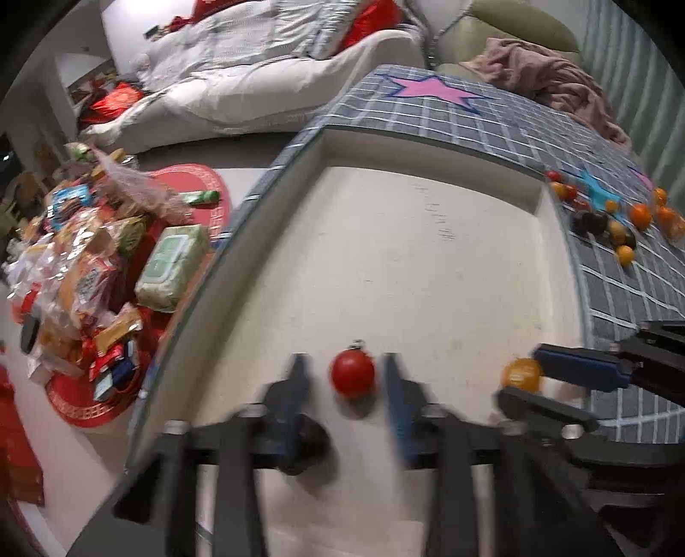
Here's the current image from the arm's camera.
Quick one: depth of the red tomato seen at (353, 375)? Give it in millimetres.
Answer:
Roughly 111 millimetres.
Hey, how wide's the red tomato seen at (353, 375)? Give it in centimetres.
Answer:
The red tomato seen at (353, 375): about 2 centimetres.
